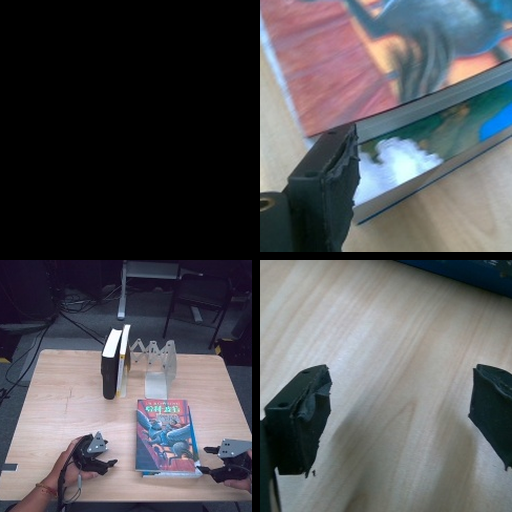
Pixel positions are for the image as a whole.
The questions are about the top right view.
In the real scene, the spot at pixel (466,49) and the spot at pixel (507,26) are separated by 2.4 cm, point to point.
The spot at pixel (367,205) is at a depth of 12.0 cm.
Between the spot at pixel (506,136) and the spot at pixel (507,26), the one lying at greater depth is the spot at pixel (506,136).
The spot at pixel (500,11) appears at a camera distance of 13.3 cm.
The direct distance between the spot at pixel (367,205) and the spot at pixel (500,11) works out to 10.6 cm.
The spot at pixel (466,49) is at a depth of 12.5 cm.
